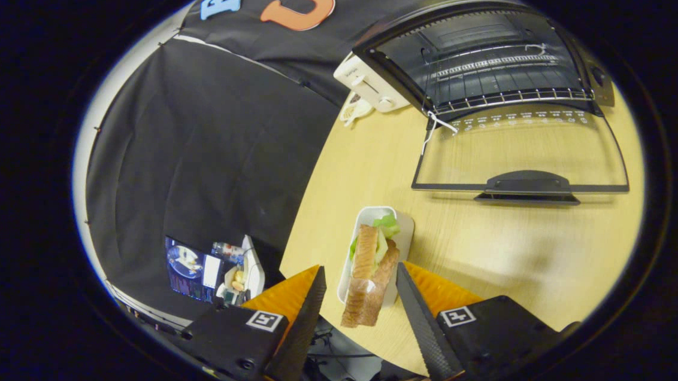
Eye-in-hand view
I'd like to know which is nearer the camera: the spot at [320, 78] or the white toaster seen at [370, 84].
The white toaster seen at [370, 84].
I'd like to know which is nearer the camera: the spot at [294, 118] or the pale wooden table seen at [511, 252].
The pale wooden table seen at [511, 252].
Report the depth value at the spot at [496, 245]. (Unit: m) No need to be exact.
0.16 m.
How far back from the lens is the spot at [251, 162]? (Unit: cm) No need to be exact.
100 cm.
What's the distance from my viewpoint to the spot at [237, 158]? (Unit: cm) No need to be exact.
96 cm.
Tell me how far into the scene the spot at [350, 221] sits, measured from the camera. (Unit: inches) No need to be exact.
16 in.
